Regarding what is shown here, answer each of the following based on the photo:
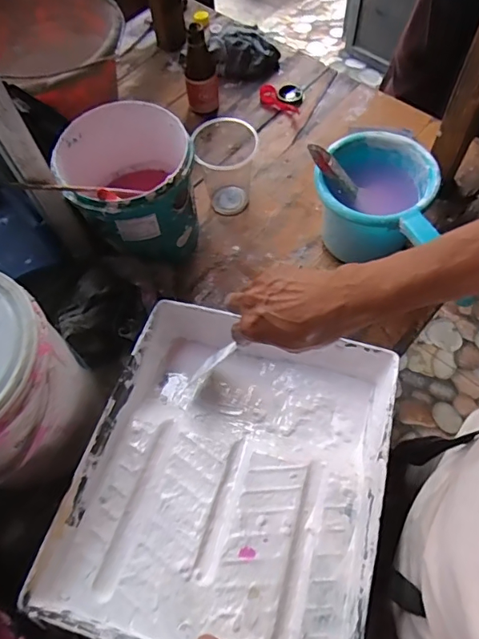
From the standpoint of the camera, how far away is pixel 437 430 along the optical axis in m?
1.270

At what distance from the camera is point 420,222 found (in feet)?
1.767

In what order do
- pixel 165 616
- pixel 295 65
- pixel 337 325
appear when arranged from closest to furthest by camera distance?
pixel 337 325, pixel 165 616, pixel 295 65

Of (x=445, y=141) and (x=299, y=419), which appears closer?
(x=299, y=419)

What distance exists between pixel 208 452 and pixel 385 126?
59.2 centimetres

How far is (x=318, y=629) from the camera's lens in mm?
420

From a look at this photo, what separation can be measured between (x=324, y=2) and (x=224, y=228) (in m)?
2.182

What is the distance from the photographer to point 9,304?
433 mm

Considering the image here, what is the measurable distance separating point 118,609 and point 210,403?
225 mm

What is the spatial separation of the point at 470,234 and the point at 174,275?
1.346 feet

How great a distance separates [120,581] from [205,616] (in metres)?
0.087

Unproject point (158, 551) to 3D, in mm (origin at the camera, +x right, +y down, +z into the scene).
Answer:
(-79, 225, 463)

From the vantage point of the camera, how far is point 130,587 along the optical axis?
448mm

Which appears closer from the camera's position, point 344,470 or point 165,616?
point 165,616

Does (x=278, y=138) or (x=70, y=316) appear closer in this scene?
(x=70, y=316)

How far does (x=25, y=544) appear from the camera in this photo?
1.751 ft

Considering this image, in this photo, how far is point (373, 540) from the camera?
16.89 inches

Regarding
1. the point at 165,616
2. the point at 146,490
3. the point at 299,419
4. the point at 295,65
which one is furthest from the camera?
the point at 295,65

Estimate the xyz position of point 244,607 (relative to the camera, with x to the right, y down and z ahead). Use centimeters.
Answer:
(0.5, 25.9, 43.0)

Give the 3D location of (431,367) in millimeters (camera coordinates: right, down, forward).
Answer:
(558, 141, 1388)

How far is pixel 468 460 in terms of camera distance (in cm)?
35.6

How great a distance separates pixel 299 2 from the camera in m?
2.424

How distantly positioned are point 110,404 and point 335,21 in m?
2.277
